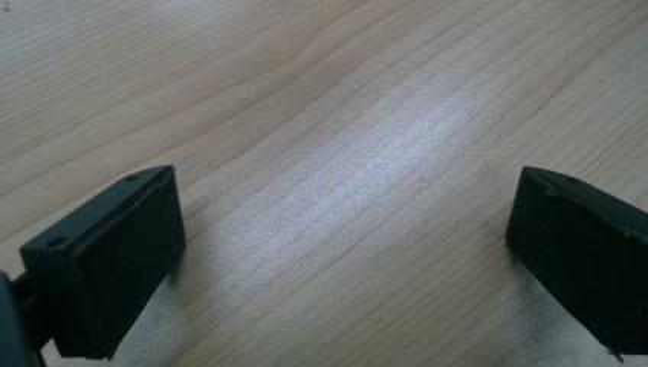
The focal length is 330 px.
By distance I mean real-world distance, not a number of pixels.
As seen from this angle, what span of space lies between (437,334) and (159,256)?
0.073 metres

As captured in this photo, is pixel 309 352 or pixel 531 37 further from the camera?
pixel 531 37

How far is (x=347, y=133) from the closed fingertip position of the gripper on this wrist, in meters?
0.013

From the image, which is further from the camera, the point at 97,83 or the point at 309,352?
the point at 97,83

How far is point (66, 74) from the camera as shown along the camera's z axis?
0.118 metres

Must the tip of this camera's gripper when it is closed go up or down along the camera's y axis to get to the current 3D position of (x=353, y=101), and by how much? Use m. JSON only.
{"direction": "up", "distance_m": 0.024}

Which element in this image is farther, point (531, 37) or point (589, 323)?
point (531, 37)

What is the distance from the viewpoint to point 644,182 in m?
0.105

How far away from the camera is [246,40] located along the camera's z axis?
12.5 centimetres

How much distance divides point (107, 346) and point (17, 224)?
0.065 m

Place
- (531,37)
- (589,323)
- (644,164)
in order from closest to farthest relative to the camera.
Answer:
(589,323)
(644,164)
(531,37)

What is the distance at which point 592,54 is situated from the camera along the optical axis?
125 mm

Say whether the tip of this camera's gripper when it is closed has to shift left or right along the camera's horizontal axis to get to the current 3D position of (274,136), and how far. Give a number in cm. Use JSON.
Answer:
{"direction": "left", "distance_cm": 2.1}

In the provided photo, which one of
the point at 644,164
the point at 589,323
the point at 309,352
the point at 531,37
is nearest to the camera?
the point at 589,323

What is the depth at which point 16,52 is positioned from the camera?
4.79 inches

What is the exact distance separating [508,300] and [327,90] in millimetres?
86

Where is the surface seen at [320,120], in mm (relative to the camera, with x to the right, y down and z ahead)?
(-1, -21, 112)

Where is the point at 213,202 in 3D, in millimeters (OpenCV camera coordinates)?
(-34, 6, 101)

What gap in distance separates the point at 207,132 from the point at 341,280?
0.211 ft

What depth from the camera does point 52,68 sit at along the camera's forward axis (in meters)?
0.119

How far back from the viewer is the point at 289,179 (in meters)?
0.104

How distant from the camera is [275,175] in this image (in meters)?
0.104

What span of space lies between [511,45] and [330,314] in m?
0.119

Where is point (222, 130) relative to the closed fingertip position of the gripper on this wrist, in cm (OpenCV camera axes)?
(-3.8, -1.3, 0.2)

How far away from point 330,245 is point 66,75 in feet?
0.368

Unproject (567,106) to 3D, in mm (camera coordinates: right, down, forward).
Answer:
(86, -27, 116)

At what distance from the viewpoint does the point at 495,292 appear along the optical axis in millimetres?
92
